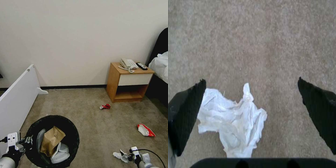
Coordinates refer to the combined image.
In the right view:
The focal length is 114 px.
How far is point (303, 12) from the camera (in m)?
0.273
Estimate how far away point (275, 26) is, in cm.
25.3
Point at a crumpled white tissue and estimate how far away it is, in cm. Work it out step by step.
Location: (234, 119)
Edge pixels: (198, 125), (266, 118)
Size in the image = sqrt((266 - 198)^2 + (125 - 118)^2) = 68 px
Real size: about 10.5 cm
Depth = focal length * real size / size in the image = 114 * 10.5 / 68 = 17.6 cm
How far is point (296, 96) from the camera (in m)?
0.204
